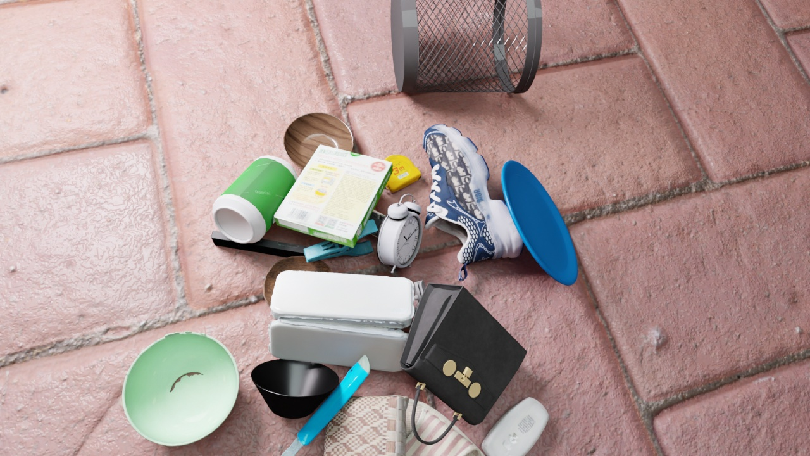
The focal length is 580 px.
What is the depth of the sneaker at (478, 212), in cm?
97.8
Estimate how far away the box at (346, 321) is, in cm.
87.0
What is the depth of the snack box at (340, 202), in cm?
91.7
